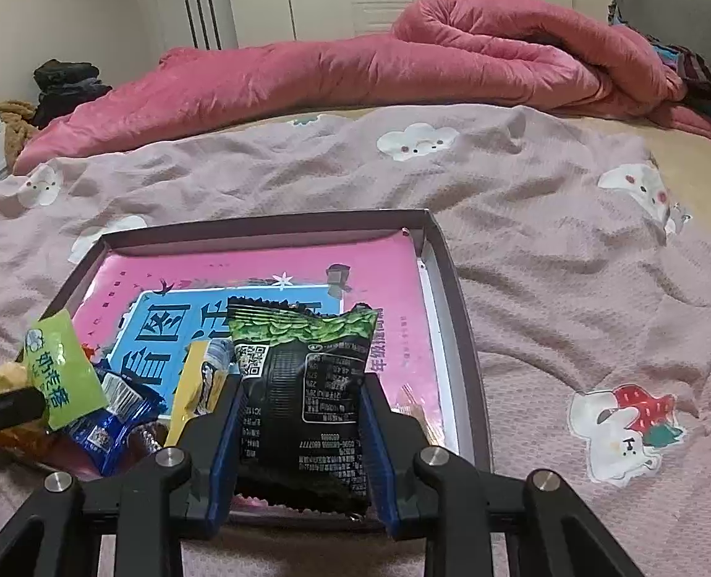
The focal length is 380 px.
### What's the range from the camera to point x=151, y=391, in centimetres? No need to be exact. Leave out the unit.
19

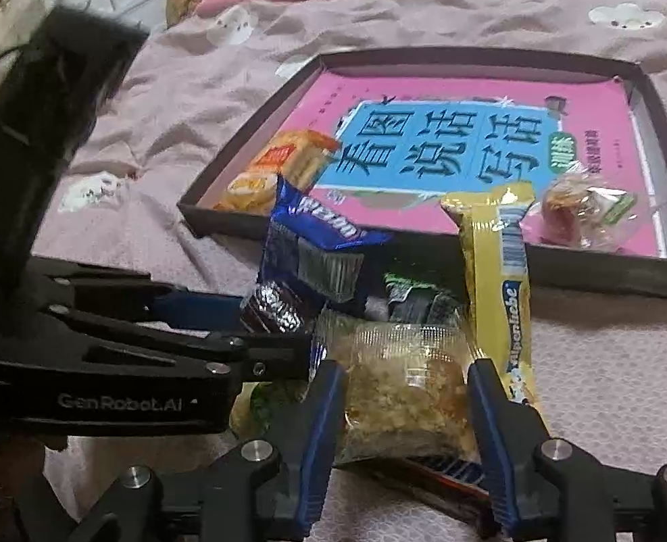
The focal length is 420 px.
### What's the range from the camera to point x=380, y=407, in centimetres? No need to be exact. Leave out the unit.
12

